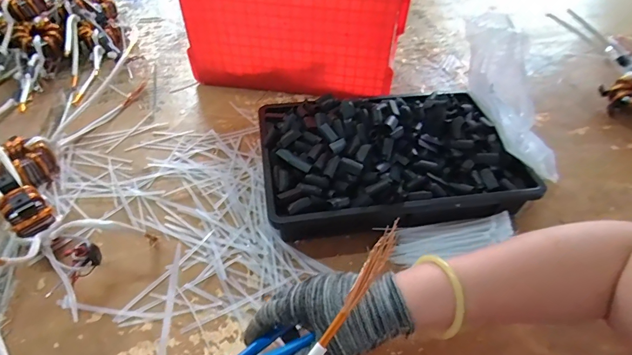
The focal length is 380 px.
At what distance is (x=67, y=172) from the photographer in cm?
58.5

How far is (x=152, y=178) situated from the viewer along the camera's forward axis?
0.582 metres

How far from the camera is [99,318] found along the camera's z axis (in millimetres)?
435

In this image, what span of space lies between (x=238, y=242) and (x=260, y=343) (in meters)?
0.186

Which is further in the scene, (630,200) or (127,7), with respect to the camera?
(127,7)

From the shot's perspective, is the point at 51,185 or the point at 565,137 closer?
the point at 51,185

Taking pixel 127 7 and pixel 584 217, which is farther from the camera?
pixel 127 7

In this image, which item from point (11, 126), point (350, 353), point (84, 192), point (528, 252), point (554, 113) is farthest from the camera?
point (554, 113)

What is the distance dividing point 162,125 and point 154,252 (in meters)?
0.262

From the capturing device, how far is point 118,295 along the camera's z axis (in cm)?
45.5

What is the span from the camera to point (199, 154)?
62.1 cm

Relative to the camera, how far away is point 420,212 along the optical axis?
49.1 centimetres

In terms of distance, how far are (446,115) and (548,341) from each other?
32.4 cm

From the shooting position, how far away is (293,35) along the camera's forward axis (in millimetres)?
654

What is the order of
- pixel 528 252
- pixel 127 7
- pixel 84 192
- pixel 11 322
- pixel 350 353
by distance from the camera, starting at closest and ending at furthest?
1. pixel 350 353
2. pixel 528 252
3. pixel 11 322
4. pixel 84 192
5. pixel 127 7

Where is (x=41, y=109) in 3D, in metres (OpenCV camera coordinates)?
(-0.498, -0.124, 0.695)

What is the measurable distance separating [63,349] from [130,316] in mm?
71

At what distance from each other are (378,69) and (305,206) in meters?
0.334

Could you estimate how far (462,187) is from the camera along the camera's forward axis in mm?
505

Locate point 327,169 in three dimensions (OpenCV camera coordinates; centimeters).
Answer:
(1.4, -1.1, 49.1)

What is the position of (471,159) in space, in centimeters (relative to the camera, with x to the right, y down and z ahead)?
(22.0, -2.6, 54.1)

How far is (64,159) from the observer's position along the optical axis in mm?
606

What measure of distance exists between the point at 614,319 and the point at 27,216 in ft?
2.015
